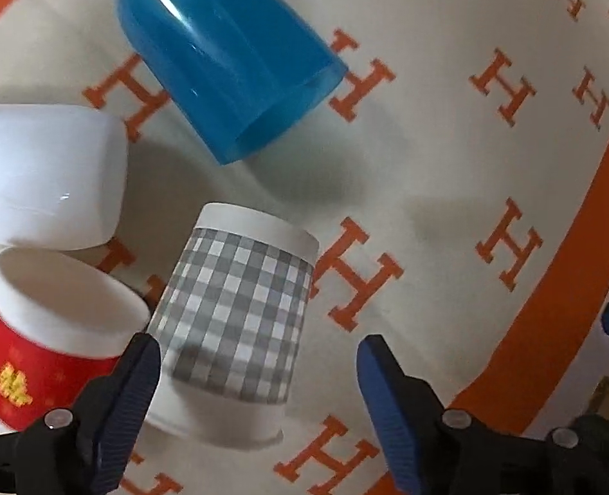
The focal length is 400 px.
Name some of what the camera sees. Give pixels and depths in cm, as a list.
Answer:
- orange-bordered cloth (494, 150): 23.5 cm
- white cup (26, 173): 12.8 cm
- red paper cup (49, 344): 12.1 cm
- blue translucent cup (224, 44): 14.1 cm
- grey-checked paper cup (235, 322): 13.8 cm

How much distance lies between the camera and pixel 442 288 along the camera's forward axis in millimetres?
224

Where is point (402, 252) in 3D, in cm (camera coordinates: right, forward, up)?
(5.6, 21.8, -0.3)

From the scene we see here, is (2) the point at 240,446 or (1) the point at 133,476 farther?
(1) the point at 133,476

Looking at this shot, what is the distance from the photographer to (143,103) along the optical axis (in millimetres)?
189

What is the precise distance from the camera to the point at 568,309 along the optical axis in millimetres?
249

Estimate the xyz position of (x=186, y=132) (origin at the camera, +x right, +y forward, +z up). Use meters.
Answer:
(-0.061, 0.194, 0.060)

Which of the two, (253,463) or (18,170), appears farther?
(253,463)

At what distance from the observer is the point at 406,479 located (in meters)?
0.08

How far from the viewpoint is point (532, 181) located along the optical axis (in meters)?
0.24

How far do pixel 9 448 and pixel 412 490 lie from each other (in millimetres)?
89

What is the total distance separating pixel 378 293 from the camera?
21.5cm

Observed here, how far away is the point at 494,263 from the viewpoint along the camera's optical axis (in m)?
0.23

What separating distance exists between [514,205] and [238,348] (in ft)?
0.67

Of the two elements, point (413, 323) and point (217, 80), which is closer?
point (217, 80)

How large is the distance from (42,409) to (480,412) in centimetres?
25.1

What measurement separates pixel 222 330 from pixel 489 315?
0.18 meters

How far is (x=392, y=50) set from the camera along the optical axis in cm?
22.1
